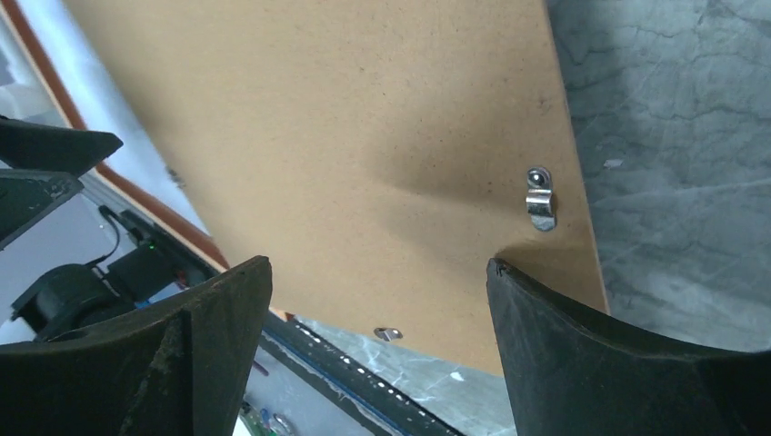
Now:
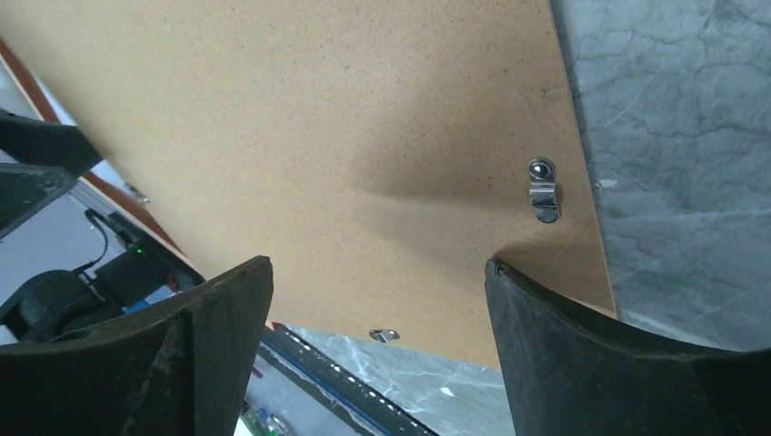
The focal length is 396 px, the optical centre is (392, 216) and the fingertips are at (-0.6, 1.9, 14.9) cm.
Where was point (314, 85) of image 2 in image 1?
[332, 85]
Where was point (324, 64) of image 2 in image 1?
[342, 65]
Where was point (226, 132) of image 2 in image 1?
[253, 124]
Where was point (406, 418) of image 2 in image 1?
[415, 407]
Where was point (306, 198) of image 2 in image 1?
[322, 192]
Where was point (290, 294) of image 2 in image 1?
[303, 287]
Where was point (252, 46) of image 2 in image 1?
[280, 45]
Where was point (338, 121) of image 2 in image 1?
[353, 120]
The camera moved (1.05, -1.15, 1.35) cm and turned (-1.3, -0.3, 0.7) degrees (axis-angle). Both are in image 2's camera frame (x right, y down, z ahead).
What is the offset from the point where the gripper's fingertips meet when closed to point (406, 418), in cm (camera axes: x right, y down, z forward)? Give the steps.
Same point in image 1: (415, 407)
Lens distortion: small
Without the rotation = (415, 407) rotated by (1.3, 0.3, -0.7) degrees = (419, 396)
Parallax in y = 396 - 418 = -22 px
Pixels from centre = 396 - 216 = 180 px
Depth = (focal length * move down - pixels from centre * move ahead) / parallax = (396 * (-1.15) - 180 * 1.35) / (-22) = (-455.4 - 243) / (-22) = -698.4 / (-22) = 31.7 cm
Right of the camera = (x - centre x) * depth / focal length = (406 - 392) * 31.7 / 396 = 1.1 cm
Down from the camera = (y - centre y) * depth / focal length = (418 - 216) * 31.7 / 396 = 16.2 cm
From the fingertips = (right, down, depth) - fingertips = (1.1, 16.2, 31.7) - (-0.6, 1.9, 14.9) = (1.7, 14.3, 16.8) cm
Would the fingertips close on that exact spot? no
